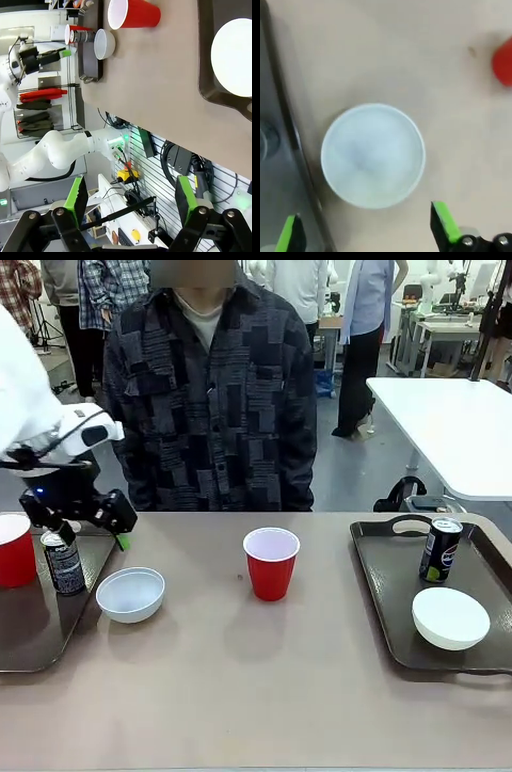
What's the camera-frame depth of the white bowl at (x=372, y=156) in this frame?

29.8 cm

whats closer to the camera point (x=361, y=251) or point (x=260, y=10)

point (x=260, y=10)

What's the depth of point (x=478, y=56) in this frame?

32.0 cm

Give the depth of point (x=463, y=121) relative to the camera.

31.8 cm

